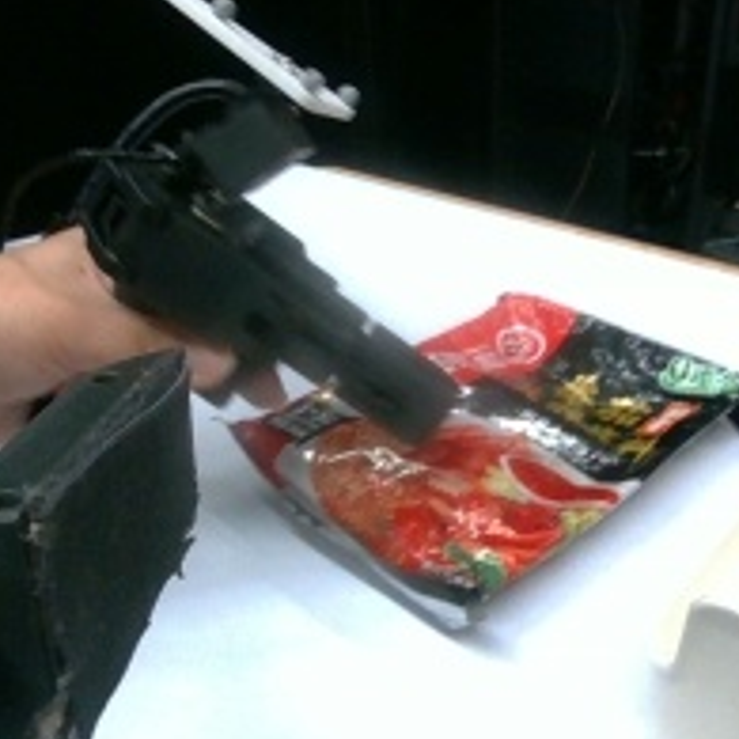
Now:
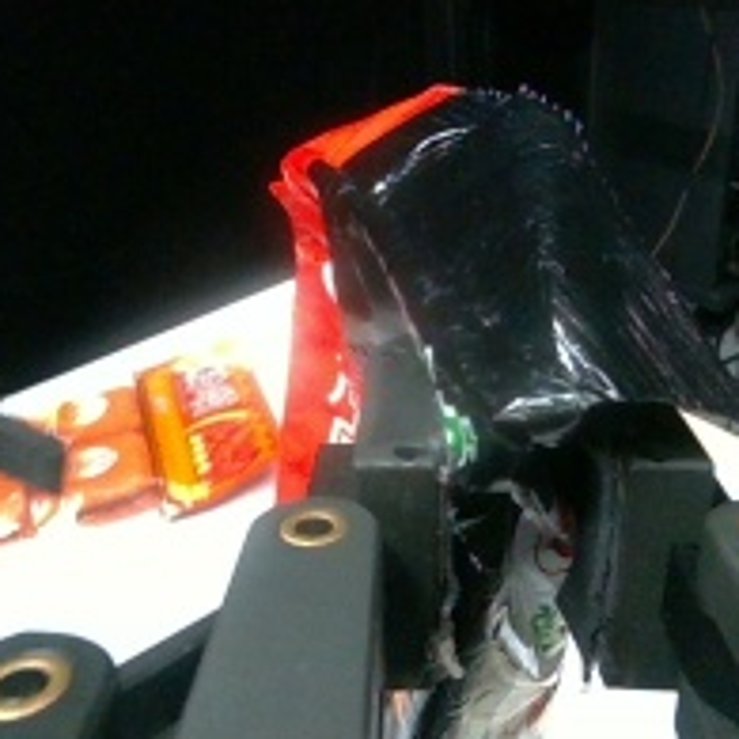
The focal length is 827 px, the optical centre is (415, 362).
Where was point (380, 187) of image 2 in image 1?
moved
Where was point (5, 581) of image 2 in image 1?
out of view
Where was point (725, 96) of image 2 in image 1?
[626, 58]
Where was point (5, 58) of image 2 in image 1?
out of view
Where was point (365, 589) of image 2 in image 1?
on the gripper
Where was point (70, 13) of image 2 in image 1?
out of view
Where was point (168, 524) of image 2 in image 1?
hidden
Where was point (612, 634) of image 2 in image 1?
on the gripper
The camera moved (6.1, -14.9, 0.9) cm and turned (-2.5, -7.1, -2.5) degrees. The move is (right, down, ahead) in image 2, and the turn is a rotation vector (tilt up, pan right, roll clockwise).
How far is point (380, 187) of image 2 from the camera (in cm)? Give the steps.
Same point in image 1: it moved, so can't triangulate
Depth by eye ≈ 10.9 cm
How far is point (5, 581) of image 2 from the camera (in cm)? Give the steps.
Same point in image 1: out of view, so can't triangulate
Depth by eye ≈ 48.2 cm
